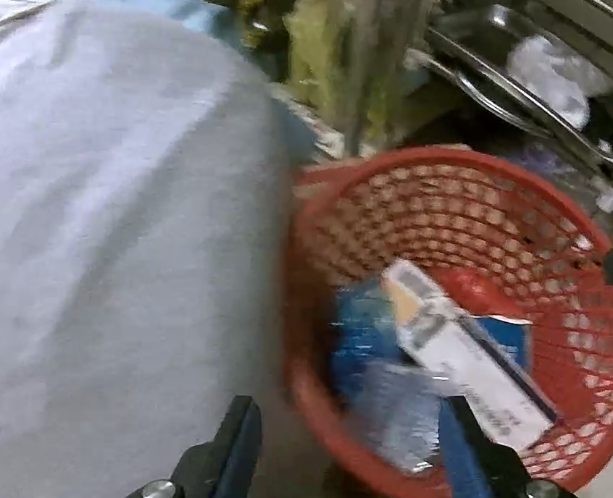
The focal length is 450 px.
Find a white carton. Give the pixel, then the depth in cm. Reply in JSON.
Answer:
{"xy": [462, 354], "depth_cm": 27.9}

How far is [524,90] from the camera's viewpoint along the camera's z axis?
43.7 centimetres

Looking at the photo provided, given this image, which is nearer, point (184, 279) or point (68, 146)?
point (184, 279)

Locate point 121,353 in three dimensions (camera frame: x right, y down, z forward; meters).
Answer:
(-0.077, 0.041, 0.168)

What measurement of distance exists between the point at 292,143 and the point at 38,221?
31.3cm

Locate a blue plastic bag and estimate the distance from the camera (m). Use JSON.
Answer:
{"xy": [359, 346], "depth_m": 0.285}

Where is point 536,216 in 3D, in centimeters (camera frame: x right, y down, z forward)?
(17.0, -2.7, 30.0)

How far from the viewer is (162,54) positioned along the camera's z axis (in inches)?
10.22

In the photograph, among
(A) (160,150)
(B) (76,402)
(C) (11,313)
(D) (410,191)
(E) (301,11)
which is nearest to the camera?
(B) (76,402)

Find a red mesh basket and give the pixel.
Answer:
[586, 404]

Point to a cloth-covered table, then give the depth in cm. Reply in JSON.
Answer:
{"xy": [7, 246], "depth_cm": 19.9}

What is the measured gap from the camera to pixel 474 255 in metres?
0.354

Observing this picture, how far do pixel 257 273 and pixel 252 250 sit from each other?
1.1 cm

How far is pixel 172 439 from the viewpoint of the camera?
5.98 inches

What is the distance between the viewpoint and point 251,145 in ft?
0.741

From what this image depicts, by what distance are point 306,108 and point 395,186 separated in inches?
22.00

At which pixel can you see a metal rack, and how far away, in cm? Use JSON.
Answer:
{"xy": [564, 13], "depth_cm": 65.4}

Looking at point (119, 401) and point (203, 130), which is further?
point (203, 130)

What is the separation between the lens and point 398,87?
0.610 meters

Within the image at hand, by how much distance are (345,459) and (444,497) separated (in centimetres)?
5.3

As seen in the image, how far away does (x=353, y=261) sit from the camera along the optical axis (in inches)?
13.16

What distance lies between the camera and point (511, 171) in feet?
0.961
